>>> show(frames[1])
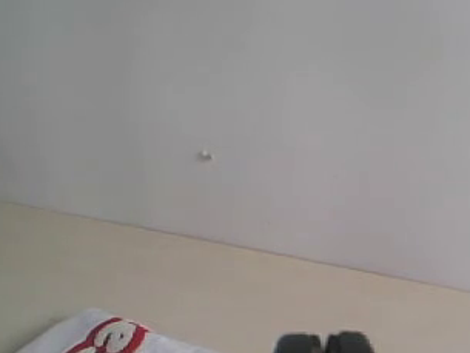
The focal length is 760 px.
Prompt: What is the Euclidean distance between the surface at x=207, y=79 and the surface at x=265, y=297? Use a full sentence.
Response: The real-world distance between the surface at x=207, y=79 and the surface at x=265, y=297 is approximately 10.0 inches.

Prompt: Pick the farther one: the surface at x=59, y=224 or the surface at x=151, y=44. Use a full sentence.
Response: Given the surface at x=59, y=224 and the surface at x=151, y=44, the farther one from the lens is the surface at x=59, y=224.

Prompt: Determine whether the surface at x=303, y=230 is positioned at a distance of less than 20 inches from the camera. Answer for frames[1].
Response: nope

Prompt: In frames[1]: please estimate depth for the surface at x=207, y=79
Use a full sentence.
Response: The depth of the surface at x=207, y=79 is 33.4 inches.

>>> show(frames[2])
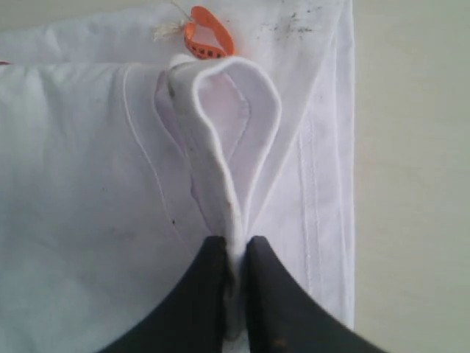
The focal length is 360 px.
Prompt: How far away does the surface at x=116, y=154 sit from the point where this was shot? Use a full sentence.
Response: The distance from the camera to the surface at x=116, y=154 is 7.2 inches.

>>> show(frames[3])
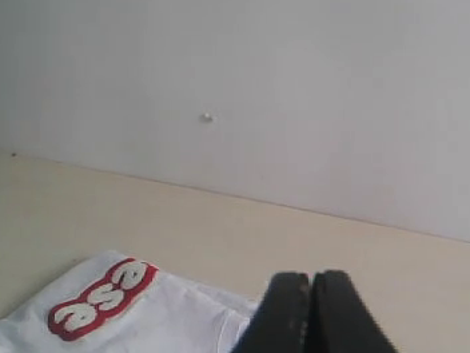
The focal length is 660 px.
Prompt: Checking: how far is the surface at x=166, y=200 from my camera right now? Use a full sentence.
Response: The range from the camera to the surface at x=166, y=200 is 38.4 inches.

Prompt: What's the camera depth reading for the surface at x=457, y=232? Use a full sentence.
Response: From where the picture was taken, the surface at x=457, y=232 is about 32.5 inches away.

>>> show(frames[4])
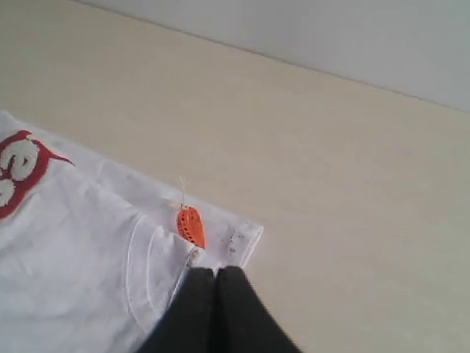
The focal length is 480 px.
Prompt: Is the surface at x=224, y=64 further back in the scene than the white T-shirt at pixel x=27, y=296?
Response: yep

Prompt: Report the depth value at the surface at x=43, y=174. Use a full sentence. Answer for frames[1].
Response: As far as I can tell, the surface at x=43, y=174 is 40.7 inches from the camera.

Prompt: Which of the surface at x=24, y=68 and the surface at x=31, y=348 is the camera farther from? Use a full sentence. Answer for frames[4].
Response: Depth comparison of the surface at x=24, y=68 and the surface at x=31, y=348: the farther is the surface at x=24, y=68.

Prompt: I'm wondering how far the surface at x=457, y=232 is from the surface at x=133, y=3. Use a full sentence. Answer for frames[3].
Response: The estimated distance from the surface at x=457, y=232 to the surface at x=133, y=3 is 20.1 inches.

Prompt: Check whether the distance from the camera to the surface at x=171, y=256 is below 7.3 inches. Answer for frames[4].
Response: nope

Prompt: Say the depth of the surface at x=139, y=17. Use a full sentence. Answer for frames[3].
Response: The distance from the camera to the surface at x=139, y=17 is 33.9 inches.

